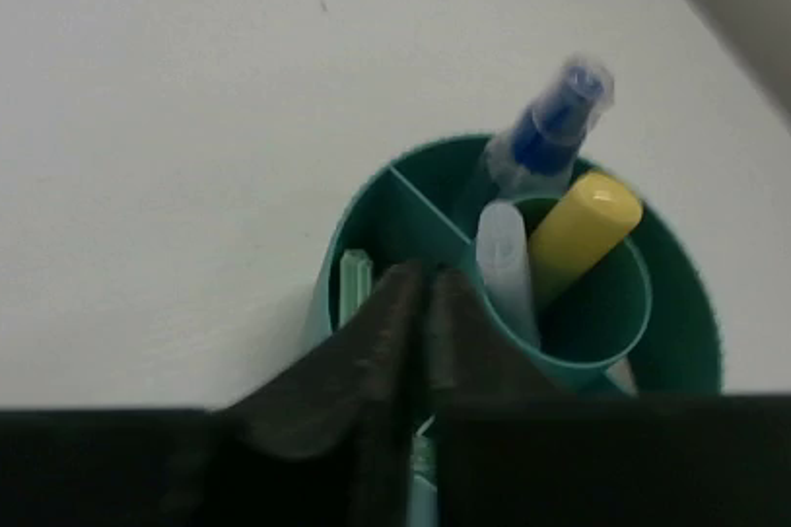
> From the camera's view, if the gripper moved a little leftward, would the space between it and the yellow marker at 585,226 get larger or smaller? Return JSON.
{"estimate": "larger"}
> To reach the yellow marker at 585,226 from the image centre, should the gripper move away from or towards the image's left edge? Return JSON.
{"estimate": "away from"}
